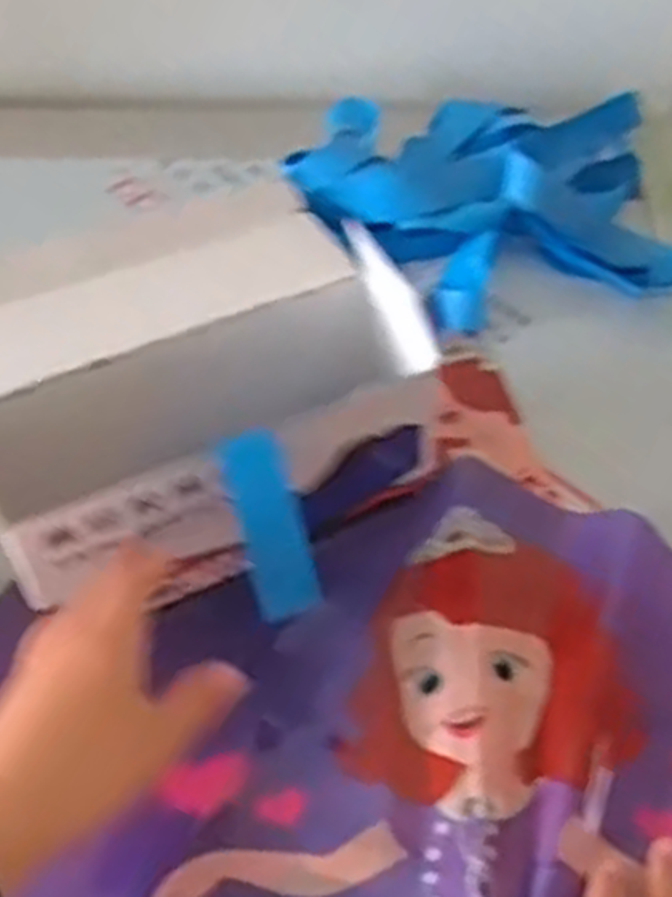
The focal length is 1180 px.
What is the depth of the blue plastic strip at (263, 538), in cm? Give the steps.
Opposite edges: (242, 433), (296, 617)
Real size: about 8.4 cm
Size in the image = sqrt((296 - 242)^2 + (617 - 433)^2) = 192 px
Depth = focal length * real size / size in the image = 1180 * 8.4 / 192 = 51.6 cm
